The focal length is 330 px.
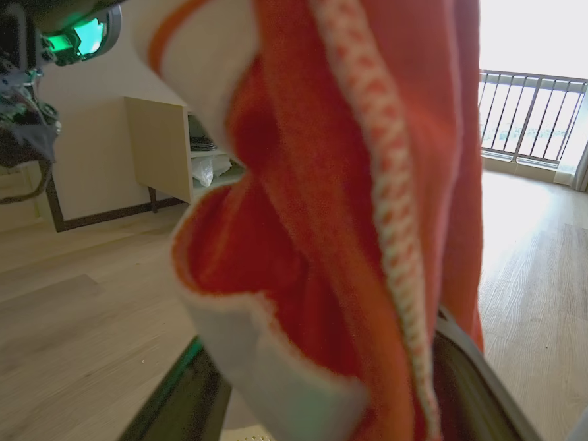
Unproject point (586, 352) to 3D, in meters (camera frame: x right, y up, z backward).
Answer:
(0.801, -0.365, -0.801)

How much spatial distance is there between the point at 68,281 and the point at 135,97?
29.13 inches

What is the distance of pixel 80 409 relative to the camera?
0.651m

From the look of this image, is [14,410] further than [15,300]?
No

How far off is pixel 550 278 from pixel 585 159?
203.2 centimetres

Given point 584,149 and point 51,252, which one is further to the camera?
point 584,149

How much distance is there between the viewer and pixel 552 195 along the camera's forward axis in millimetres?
2298

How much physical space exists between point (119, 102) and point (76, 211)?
0.446 m

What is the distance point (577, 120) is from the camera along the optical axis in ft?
8.050

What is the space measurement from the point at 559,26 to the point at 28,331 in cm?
365.9

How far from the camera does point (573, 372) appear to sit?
740mm

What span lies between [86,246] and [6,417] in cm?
68.1

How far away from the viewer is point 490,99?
2.748 metres

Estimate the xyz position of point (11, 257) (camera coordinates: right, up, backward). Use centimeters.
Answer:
(-92.1, -12.1, -114.0)

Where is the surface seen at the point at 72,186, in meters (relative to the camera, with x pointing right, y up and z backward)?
(-0.812, 0.123, -1.280)

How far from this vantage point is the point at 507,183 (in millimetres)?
2519

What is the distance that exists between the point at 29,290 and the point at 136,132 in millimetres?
670

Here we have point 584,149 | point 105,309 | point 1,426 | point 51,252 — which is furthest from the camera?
point 584,149

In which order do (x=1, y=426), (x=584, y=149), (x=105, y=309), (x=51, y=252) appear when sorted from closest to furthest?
1. (x=1, y=426)
2. (x=105, y=309)
3. (x=51, y=252)
4. (x=584, y=149)

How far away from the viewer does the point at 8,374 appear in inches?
28.25

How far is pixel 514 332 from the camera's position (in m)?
0.876

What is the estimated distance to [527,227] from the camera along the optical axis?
163.7 centimetres

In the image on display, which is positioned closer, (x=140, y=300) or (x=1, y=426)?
(x=1, y=426)
